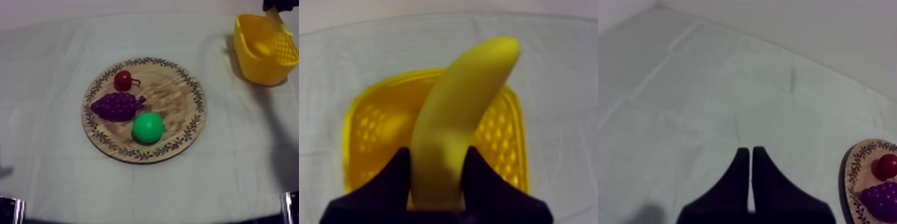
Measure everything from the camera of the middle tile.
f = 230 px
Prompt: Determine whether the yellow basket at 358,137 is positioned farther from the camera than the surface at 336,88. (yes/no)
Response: no

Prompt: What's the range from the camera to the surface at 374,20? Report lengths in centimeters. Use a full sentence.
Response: The range from the camera to the surface at 374,20 is 34 cm.

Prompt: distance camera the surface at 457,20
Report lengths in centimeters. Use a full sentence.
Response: The surface at 457,20 is at a depth of 36 cm.

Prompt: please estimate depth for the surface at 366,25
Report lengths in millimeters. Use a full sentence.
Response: The range from the camera to the surface at 366,25 is 337 mm.

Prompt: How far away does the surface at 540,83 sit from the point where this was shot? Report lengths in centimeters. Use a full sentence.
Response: The range from the camera to the surface at 540,83 is 36 cm.

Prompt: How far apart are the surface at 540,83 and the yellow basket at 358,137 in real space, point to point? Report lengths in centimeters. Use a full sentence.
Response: The distance of the surface at 540,83 from the yellow basket at 358,137 is about 29 cm.

